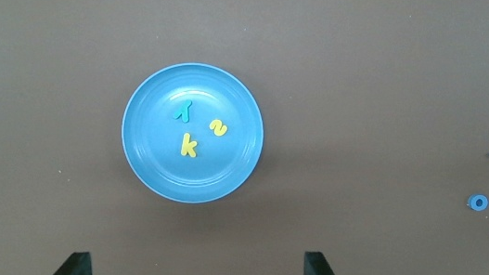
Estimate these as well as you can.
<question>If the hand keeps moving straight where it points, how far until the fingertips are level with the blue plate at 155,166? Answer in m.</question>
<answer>0.355m</answer>
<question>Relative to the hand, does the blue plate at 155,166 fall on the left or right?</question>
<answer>Left</answer>
